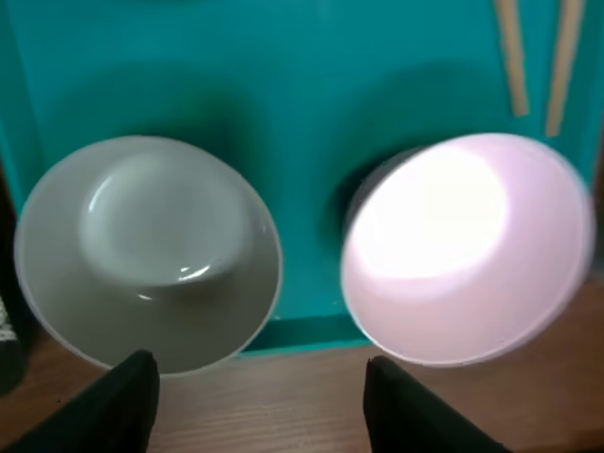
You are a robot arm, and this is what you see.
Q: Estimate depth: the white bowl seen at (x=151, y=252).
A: ~22.7 centimetres.
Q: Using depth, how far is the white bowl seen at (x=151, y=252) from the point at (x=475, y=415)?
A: ~25.9 centimetres.
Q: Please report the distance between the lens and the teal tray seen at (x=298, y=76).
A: ~21.0 centimetres.
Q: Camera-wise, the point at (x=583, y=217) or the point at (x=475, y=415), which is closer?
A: The point at (x=583, y=217).
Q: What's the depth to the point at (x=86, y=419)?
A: ~5.9 centimetres.
